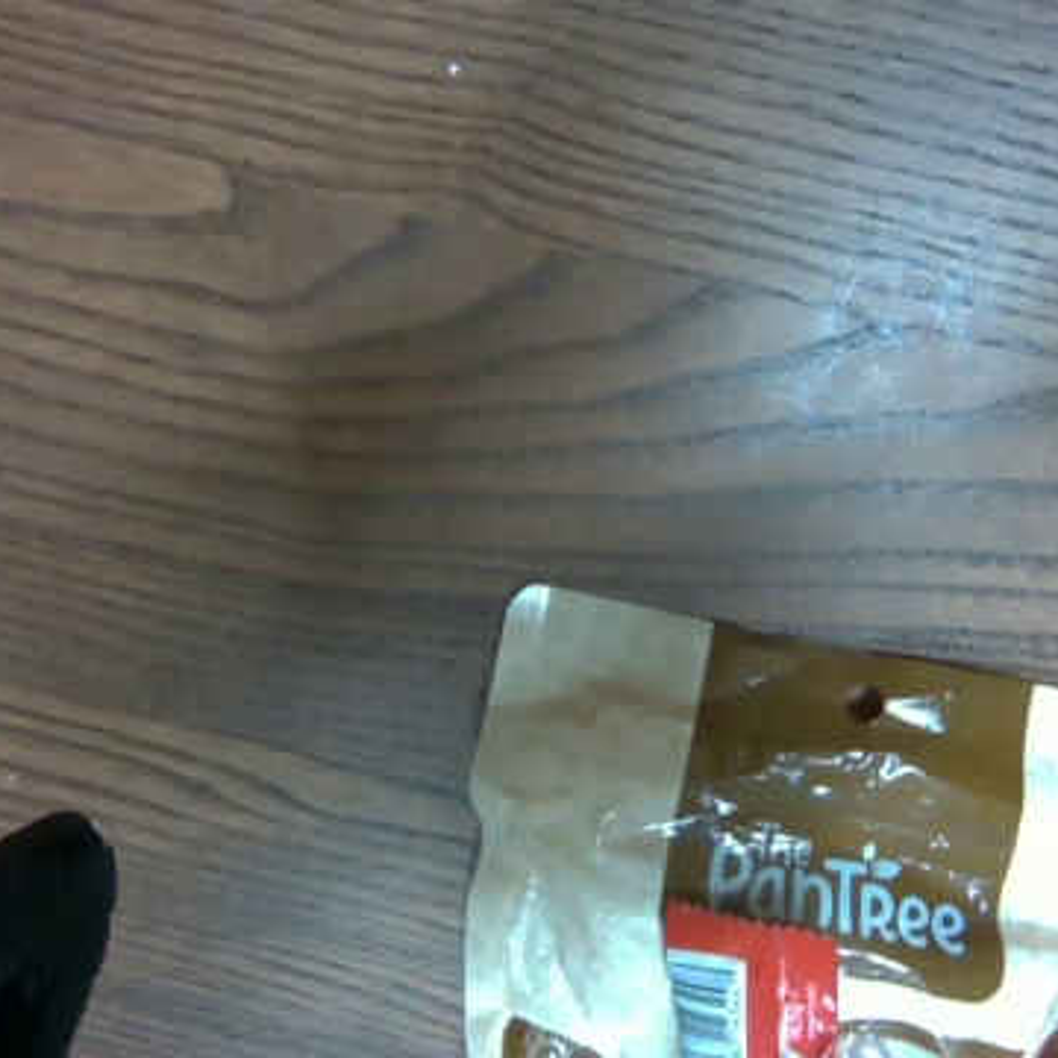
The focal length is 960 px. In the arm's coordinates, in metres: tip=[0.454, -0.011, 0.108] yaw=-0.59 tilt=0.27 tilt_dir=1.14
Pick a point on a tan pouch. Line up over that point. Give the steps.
Tan pouch: pixel (894, 803)
Where the gripper would land: (618, 595)
Error right in the image: about 0.057 m
Error up in the image: about -0.039 m
Image right, in the arm's axes = (cos(yaw), sin(yaw)) = (cos(-0.59), sin(-0.59)) = (0.831, -0.556)
Image up, in the arm's axes = (-sin(yaw), cos(yaw)) = (0.556, 0.831)
Move = error right * image right + error up * image up = 0.057 * (0.831, -0.556) + (-0.039) * (0.556, 0.831) = (0.026, -0.064) m
Target = tip + move = (0.454, -0.011) + (0.026, -0.064) = (0.480, -0.075) m
Distance to move = sqrt(0.026^2 + (-0.064)^2) = 0.069 m
Lined up already (within 0.02 m)? 0.069 >= 0.02, so no
